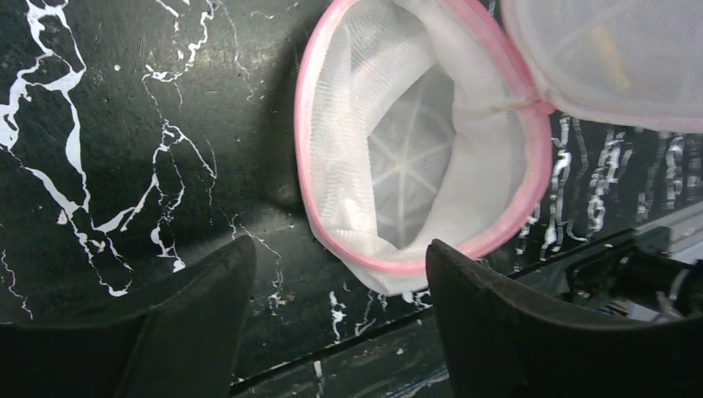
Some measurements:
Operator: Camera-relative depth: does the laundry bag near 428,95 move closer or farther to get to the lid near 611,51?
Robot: closer
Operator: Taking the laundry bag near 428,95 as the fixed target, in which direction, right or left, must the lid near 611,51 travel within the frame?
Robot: left
